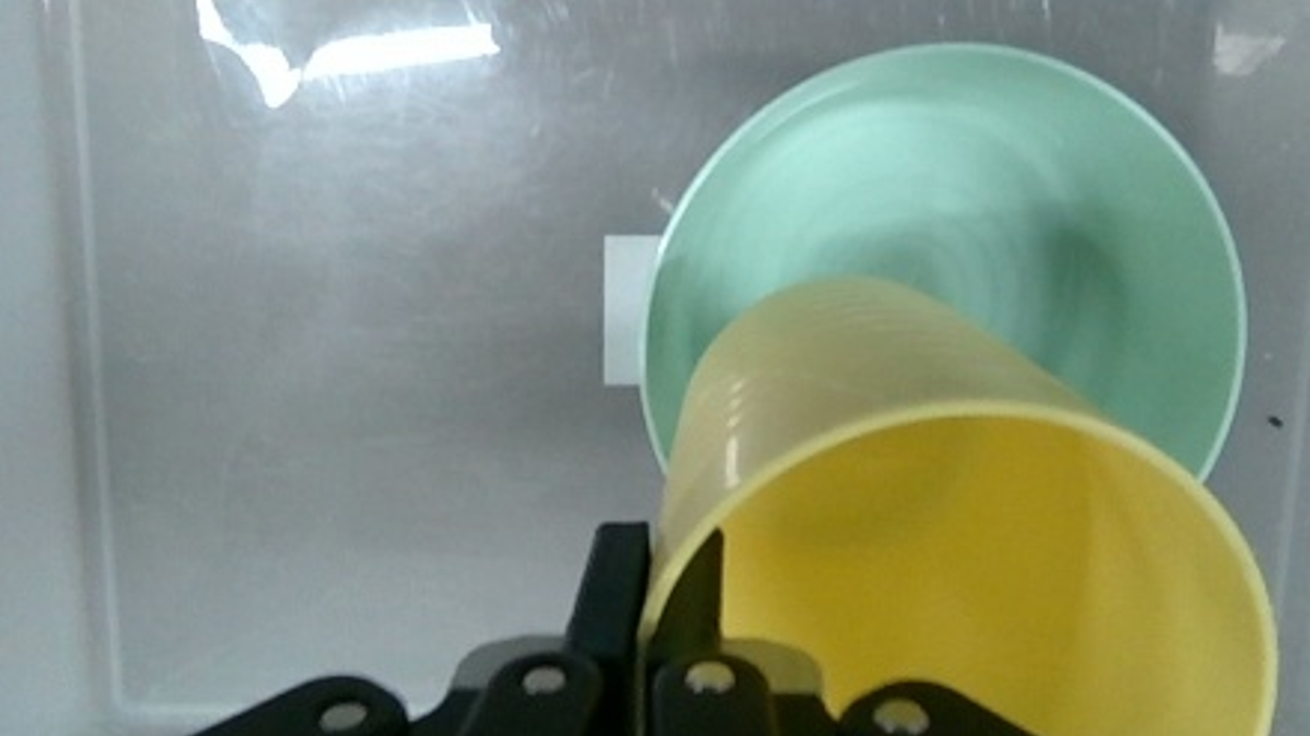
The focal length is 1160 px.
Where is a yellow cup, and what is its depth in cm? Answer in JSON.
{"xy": [933, 516], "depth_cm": 23.2}
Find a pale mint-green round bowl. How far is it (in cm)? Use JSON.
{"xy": [978, 174], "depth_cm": 26.7}
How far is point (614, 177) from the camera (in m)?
0.262
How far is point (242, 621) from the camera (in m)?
0.276
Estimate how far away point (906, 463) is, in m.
0.242
